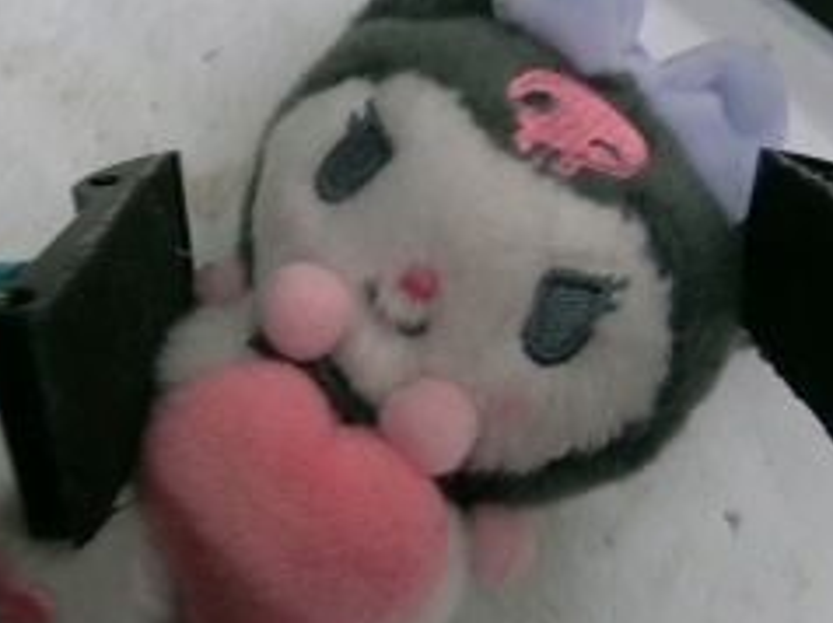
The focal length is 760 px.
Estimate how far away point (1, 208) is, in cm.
12.9
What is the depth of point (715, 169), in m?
0.090
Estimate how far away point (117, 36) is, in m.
0.146
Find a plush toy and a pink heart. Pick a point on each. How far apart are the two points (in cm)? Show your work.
Plush toy: at (446, 355), depth ≈ 7.7 cm
Pink heart: at (299, 519), depth ≈ 6.8 cm
Gap in the image plane ≈ 1.9 cm
Depth gap = 7.7 - 6.8 = 0.9 cm
Straight-line distance = √(gap in the image plane² + depth gap²) = √(1.9² + 0.9²) = 2.1 cm
